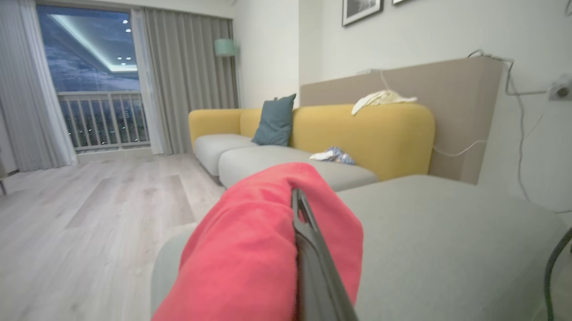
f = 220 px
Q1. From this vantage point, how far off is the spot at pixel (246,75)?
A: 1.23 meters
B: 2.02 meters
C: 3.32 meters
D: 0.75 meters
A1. C

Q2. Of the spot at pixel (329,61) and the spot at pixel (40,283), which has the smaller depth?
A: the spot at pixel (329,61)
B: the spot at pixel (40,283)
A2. B

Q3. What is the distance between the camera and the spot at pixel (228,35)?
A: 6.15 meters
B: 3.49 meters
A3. B

